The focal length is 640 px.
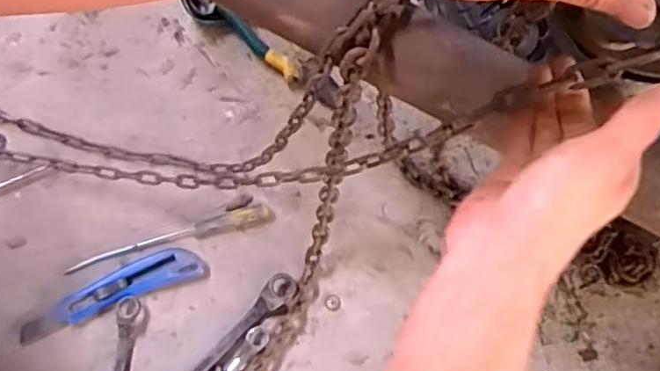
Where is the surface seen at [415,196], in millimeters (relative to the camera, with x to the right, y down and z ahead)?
(98, 13, 743)

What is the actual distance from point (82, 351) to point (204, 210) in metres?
0.197

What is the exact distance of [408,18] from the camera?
0.430 m

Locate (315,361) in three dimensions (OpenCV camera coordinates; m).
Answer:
(-0.016, 0.191, 0.698)

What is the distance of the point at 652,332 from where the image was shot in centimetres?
72.4

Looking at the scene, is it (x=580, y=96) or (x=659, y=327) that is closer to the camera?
(x=580, y=96)

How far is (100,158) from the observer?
0.742 m

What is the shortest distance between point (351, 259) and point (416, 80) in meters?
0.337

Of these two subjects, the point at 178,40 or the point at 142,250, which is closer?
the point at 142,250

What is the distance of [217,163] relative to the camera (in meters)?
0.746

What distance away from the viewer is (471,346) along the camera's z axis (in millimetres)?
295

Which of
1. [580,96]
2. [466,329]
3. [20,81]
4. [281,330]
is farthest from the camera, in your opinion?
[20,81]

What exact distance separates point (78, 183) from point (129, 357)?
206 millimetres

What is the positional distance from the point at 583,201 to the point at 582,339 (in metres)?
0.481

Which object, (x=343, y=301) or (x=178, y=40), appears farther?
(x=178, y=40)

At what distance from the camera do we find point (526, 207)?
29.8 cm

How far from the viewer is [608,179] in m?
0.299

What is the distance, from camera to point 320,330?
2.316 ft

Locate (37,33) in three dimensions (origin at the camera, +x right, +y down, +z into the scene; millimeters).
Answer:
(-357, -185, 789)

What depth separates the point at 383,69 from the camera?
0.435 meters

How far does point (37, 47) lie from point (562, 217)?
27.42 inches

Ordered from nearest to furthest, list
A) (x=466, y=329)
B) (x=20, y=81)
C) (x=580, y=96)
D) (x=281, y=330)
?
1. (x=466, y=329)
2. (x=580, y=96)
3. (x=281, y=330)
4. (x=20, y=81)

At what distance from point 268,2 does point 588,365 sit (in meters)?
0.541
